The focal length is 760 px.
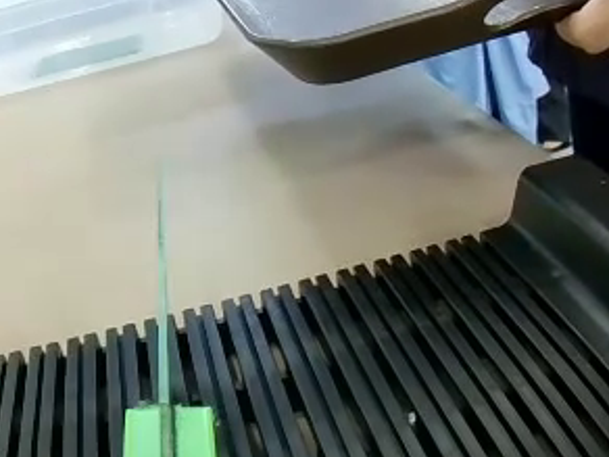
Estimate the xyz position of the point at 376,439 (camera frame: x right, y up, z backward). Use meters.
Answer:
(0.023, -0.063, -0.223)

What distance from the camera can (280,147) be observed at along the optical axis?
48.6cm

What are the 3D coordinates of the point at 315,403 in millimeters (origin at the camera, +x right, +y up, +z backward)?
(5, -56, -238)

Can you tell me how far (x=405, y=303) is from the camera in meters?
0.281

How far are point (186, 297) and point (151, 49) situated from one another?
46.0 centimetres

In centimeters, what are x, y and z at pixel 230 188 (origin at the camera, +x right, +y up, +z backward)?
(-4.3, 2.3, -44.2)

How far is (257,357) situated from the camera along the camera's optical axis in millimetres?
267

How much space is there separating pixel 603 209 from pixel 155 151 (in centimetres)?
33.1

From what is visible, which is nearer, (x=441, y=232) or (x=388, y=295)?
(x=388, y=295)

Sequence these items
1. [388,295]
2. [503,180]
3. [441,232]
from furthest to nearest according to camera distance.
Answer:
[503,180]
[441,232]
[388,295]

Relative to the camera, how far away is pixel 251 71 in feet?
2.113

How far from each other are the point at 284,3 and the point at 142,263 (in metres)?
0.205

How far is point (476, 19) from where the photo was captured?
0.330 meters

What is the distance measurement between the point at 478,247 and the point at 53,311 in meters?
0.198

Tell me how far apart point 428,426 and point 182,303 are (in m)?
0.150

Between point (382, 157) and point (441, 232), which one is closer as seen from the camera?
point (441, 232)

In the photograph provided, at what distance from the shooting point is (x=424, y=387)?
244mm

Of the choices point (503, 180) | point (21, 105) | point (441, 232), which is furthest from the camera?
point (21, 105)

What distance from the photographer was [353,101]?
54.8cm

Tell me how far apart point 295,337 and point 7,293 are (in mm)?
176

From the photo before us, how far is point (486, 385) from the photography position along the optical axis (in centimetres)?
23.7

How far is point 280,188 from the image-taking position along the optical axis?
0.433 meters

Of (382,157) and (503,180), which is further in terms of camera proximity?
(382,157)
